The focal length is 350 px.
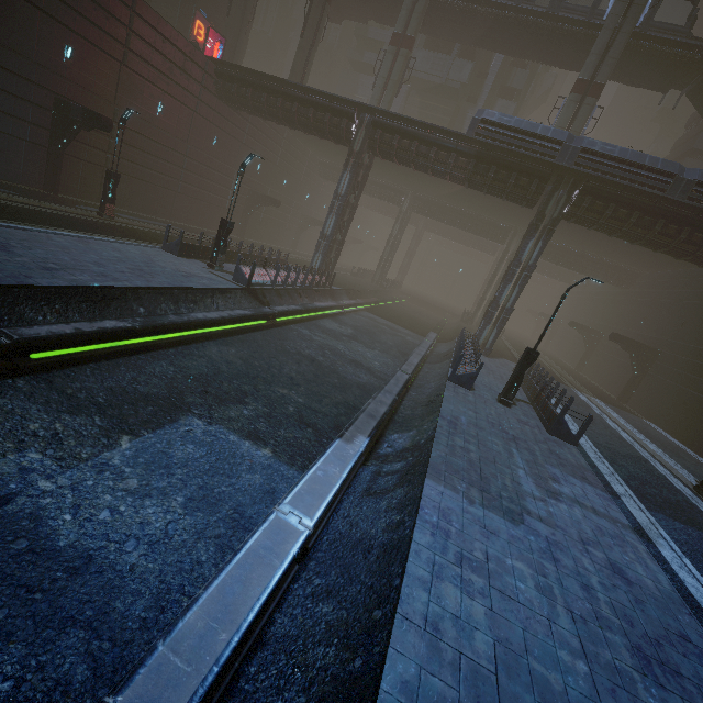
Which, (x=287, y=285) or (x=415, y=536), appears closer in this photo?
(x=415, y=536)

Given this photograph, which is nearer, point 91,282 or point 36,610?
point 36,610

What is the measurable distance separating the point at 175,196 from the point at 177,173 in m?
1.82

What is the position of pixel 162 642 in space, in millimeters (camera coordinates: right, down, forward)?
(-1774, 2720, 3291)

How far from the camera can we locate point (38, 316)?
27.6 ft

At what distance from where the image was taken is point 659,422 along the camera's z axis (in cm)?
2441

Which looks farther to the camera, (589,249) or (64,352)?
(589,249)

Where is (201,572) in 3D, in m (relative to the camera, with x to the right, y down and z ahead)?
(-2.03, 2.99, 4.75)

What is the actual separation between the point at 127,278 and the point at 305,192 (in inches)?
1548

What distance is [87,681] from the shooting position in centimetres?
340

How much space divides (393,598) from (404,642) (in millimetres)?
620

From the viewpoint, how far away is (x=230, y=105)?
28828 millimetres

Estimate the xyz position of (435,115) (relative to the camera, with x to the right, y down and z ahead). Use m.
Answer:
(10.65, -29.87, 44.56)

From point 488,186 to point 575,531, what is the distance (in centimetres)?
2180

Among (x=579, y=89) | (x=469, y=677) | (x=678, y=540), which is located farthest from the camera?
(x=579, y=89)

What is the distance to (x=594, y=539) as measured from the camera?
7199 mm

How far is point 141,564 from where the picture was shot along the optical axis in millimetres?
4570

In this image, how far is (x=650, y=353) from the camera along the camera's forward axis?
90.7ft

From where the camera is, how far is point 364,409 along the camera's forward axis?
32.1ft

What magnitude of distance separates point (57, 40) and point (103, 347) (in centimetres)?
2055

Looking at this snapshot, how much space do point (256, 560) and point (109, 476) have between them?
300cm

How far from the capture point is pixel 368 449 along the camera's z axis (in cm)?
891

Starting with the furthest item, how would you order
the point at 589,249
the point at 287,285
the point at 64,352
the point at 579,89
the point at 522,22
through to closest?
the point at 589,249 → the point at 522,22 → the point at 579,89 → the point at 287,285 → the point at 64,352
